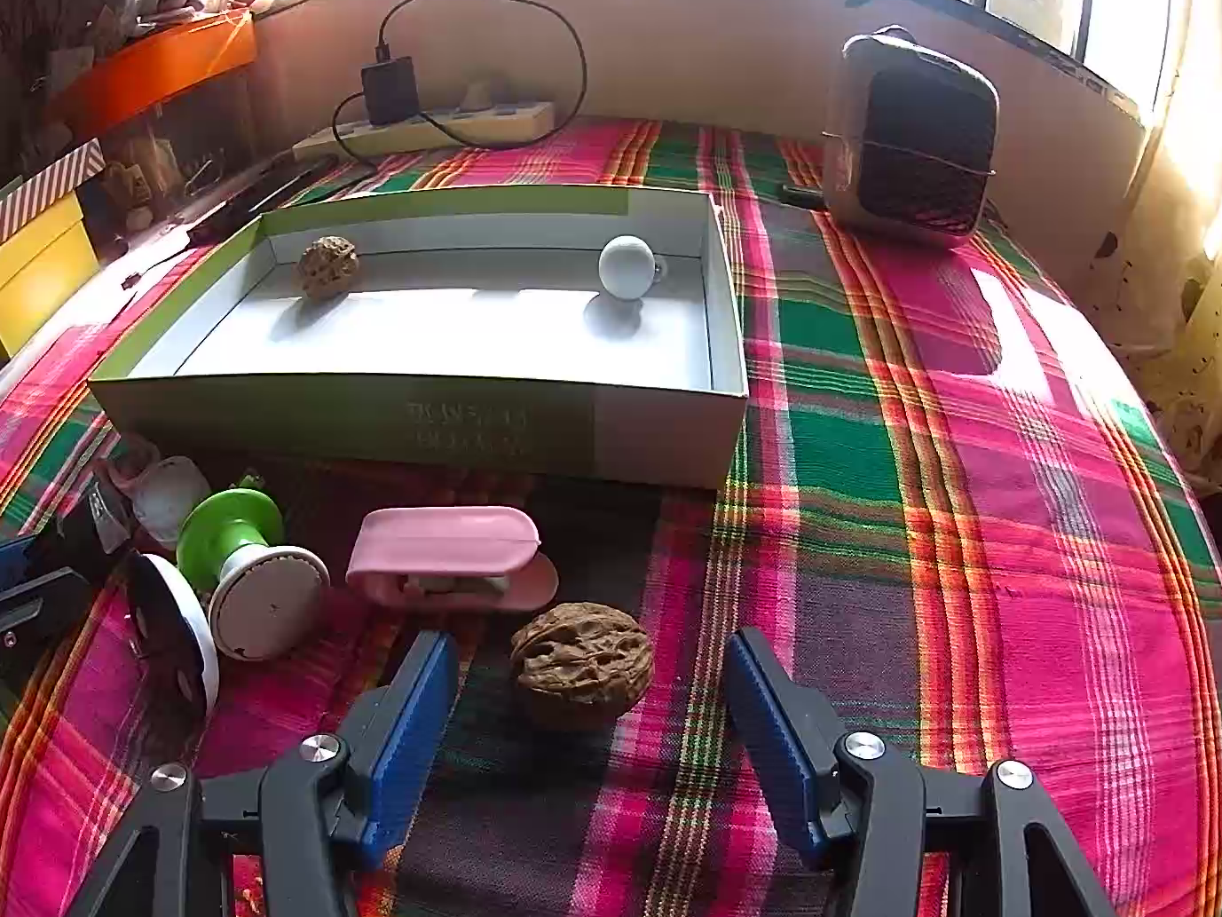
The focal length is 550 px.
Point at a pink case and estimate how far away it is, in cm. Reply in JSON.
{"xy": [399, 541], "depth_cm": 11.9}
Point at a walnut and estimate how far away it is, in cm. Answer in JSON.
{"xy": [581, 661], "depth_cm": 10.1}
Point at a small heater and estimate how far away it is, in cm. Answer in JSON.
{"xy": [907, 169], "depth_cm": 23.4}
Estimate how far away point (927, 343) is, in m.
0.207
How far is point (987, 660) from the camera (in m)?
0.116
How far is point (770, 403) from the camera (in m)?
0.177
